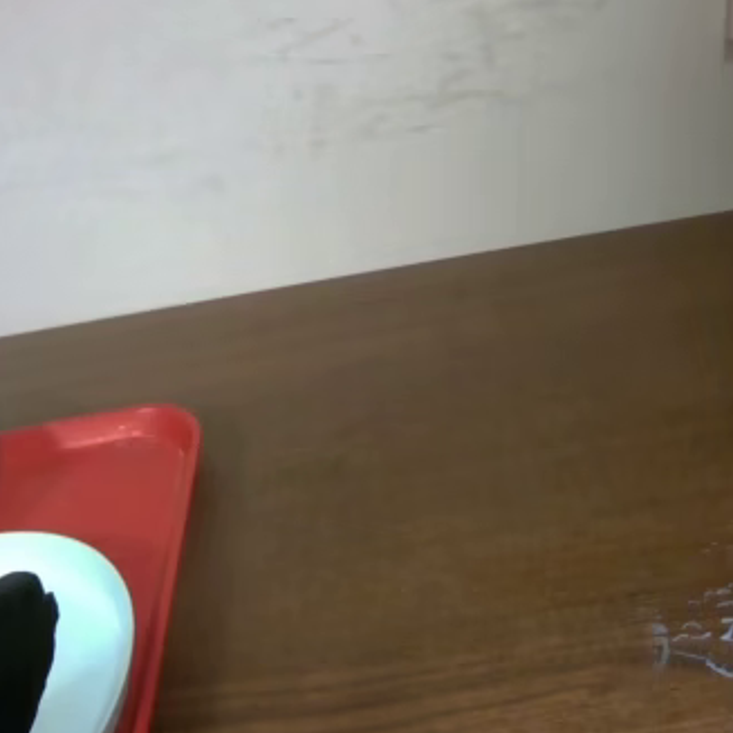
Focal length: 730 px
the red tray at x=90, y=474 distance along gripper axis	28.1 cm.
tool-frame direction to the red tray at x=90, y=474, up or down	Down.
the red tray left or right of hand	Left.
